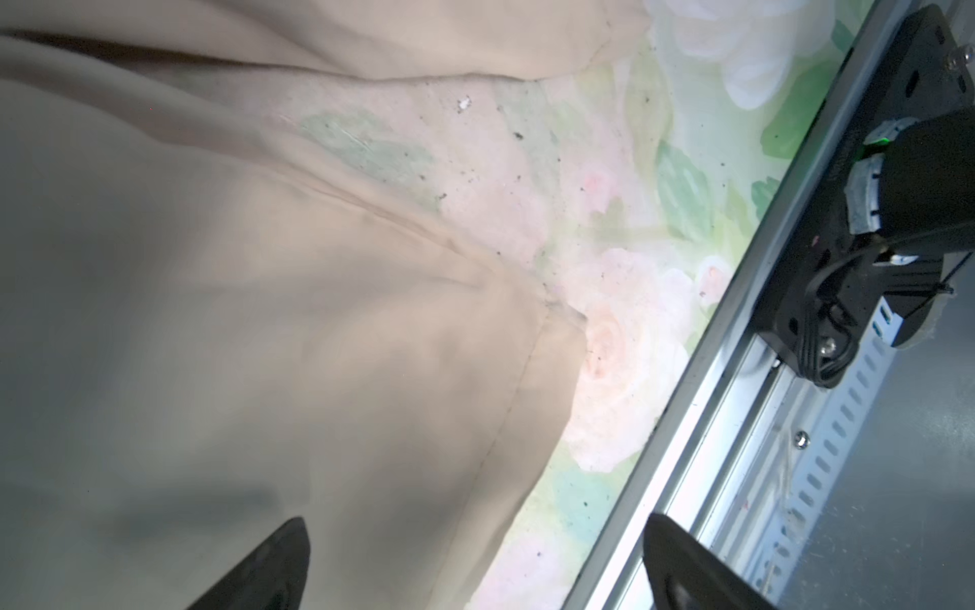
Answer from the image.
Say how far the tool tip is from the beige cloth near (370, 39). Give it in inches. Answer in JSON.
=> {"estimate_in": 5.5}
